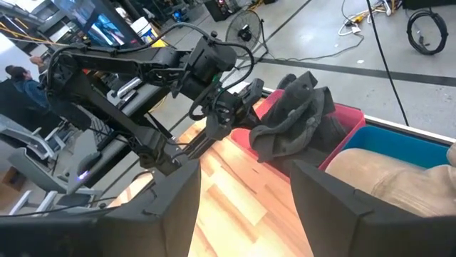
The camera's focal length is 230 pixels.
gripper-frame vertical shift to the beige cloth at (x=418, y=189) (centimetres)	down by 11.5
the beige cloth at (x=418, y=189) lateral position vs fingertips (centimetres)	right by 23.1
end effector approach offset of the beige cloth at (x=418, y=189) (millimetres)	147
